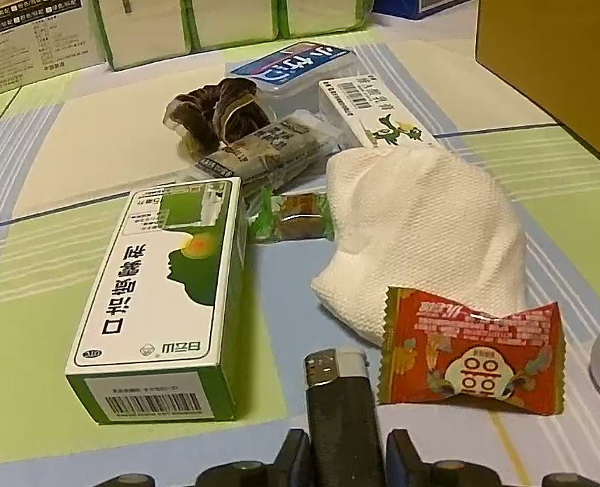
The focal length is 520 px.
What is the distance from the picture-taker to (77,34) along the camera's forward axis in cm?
46.4

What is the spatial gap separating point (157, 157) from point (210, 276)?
0.17 meters

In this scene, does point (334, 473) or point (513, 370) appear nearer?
point (334, 473)

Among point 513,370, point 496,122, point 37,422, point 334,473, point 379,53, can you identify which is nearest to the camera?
point 334,473

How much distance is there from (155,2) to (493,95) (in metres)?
0.31

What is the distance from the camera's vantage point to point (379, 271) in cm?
19.9

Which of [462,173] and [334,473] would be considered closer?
[334,473]

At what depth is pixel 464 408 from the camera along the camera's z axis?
175 millimetres

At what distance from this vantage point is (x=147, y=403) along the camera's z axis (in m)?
0.17

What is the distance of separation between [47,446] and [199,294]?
86 mm

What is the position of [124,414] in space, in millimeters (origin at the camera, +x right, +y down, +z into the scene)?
(-66, 61, 178)

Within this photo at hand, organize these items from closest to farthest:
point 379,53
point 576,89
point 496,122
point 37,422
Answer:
point 37,422, point 576,89, point 496,122, point 379,53

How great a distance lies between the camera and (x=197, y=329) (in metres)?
0.17

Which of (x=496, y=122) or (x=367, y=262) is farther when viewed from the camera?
(x=496, y=122)

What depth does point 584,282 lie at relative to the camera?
8.64 inches

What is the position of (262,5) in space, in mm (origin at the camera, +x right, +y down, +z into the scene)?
(-39, -226, 460)

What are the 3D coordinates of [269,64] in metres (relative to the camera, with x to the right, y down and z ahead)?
(-0.023, -0.127, 0.355)

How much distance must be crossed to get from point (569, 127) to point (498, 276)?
20.0cm

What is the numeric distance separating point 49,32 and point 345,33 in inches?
11.67

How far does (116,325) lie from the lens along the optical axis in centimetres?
17.9

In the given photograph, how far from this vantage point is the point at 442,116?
34.8 cm

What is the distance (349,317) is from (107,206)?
17.4 cm

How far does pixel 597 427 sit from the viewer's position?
16.1 centimetres
